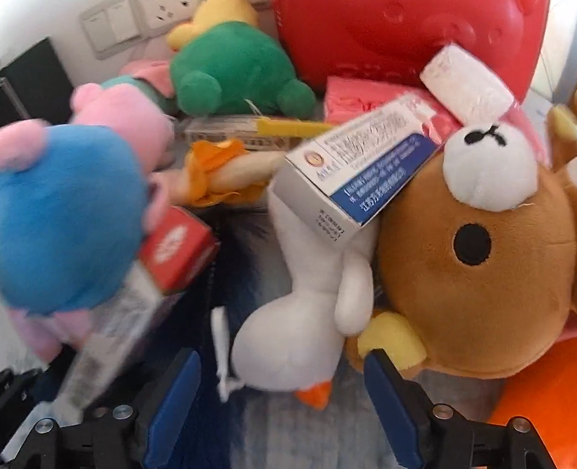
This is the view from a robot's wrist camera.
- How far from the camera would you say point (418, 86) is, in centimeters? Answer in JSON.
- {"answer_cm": 23.7}
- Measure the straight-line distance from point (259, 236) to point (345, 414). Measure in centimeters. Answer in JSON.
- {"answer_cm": 12.3}
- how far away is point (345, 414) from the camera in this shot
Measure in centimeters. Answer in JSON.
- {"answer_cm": 13.1}
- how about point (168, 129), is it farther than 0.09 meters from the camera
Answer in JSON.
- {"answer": true}
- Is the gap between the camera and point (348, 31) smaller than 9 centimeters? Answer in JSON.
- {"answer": false}
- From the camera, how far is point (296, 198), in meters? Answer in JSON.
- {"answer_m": 0.111}
